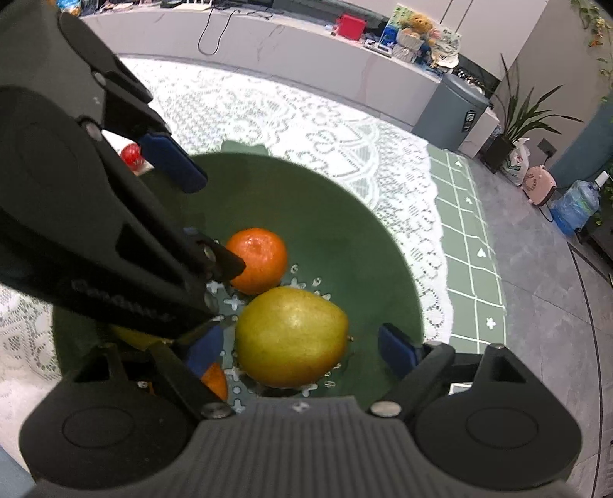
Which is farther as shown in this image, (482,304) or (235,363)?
(482,304)

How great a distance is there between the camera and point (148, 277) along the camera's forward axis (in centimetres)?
6.4

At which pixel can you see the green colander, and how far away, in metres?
[356,230], 0.189 metres

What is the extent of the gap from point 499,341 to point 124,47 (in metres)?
2.175

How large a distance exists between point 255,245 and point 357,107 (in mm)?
1423

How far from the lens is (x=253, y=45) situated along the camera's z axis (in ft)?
3.987

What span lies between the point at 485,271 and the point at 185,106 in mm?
450

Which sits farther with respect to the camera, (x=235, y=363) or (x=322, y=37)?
(x=322, y=37)

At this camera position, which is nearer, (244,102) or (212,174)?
(212,174)

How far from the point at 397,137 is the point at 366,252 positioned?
32.3 centimetres

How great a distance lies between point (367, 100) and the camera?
1367 mm

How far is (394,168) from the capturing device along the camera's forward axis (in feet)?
1.226

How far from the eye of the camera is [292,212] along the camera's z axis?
0.669 feet

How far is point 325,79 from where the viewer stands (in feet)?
4.339

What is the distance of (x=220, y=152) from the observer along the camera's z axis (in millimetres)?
179

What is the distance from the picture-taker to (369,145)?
38.8cm

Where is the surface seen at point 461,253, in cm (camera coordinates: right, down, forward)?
(18.9, 0.4, 31.8)

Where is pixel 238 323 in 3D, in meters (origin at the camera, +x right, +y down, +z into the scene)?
(-0.041, 0.044, 0.165)
